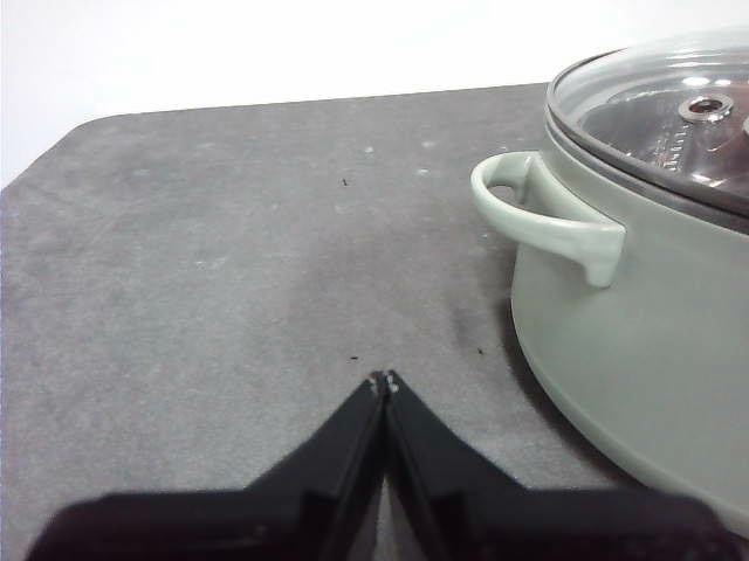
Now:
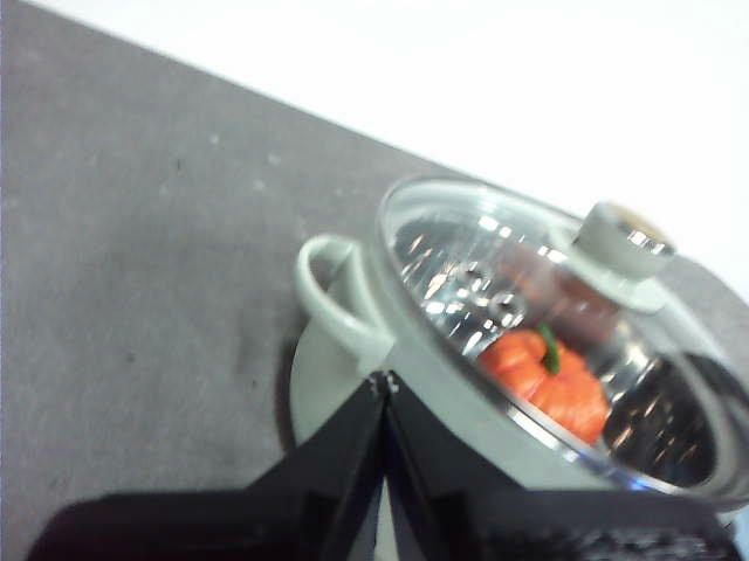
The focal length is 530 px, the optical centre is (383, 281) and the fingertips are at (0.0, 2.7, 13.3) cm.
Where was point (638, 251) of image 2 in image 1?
out of view
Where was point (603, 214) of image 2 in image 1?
out of view
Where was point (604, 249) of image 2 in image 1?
out of view
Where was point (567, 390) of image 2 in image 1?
out of view
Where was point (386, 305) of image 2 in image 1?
[599, 191]
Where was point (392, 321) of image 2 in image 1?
[614, 206]
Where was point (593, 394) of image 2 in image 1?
out of view
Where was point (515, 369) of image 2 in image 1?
out of view
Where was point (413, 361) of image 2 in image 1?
[665, 240]
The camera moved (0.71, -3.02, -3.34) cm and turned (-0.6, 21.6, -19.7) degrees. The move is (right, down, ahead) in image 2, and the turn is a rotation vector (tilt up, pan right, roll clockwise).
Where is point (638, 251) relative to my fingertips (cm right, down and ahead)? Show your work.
Same point in image 1: out of view, so can't triangulate
Depth by eye ≈ 25.8 cm
Right of the camera = (x − centre x) × depth / focal length = (638 − 383) × 25.8 / 530 = 12.4 cm
Down from the camera = (y − centre y) × depth / focal length = (251 − 281) × 25.8 / 530 = -1.5 cm
From the fingertips = (right, down, depth) − fingertips = (12.4, -1.5, 25.8) − (0.0, 2.7, 13.3) = (12.4, -4.2, 12.5) cm
Between the fingers? no
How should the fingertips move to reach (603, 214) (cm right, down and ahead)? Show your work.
Same point in image 1: out of view, so can't triangulate
Depth by eye ≈ 26.8 cm
Right of the camera = (x − centre x) × depth / focal length = (603 − 383) × 26.8 / 530 = 11.1 cm
Down from the camera = (y − centre y) × depth / focal length = (214 − 281) × 26.8 / 530 = -3.4 cm
From the fingertips = (right, down, depth) − fingertips = (11.1, -3.4, 26.8) − (0.0, 2.7, 13.3) = (11.1, -6.1, 13.5) cm
Between the fingers? no
